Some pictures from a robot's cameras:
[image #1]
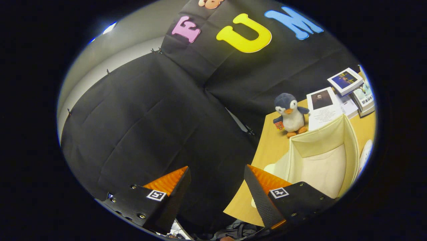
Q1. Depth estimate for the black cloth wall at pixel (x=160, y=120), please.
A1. 688 mm.

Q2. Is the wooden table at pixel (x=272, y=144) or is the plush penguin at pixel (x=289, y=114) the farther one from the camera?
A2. The wooden table.

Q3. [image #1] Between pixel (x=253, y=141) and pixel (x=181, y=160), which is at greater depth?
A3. Pixel (x=253, y=141).

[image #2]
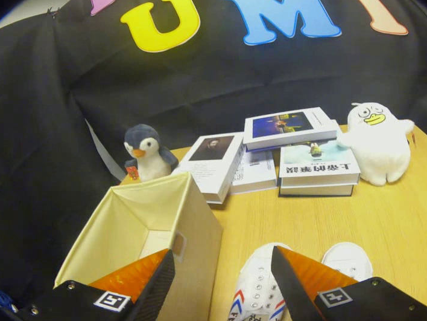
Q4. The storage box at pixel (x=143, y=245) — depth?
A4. 409 mm.

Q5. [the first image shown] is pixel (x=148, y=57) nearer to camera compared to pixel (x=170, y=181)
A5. No.

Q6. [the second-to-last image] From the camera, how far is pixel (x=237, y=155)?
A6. 927 mm.

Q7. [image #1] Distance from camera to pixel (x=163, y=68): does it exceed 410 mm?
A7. Yes.

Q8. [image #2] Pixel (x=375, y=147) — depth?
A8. 304 mm.

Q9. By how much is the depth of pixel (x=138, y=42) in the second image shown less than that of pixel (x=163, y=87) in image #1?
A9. 106 mm.

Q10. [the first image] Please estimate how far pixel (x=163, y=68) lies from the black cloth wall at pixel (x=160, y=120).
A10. 564 mm.

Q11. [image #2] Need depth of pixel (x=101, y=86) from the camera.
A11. 802 mm.

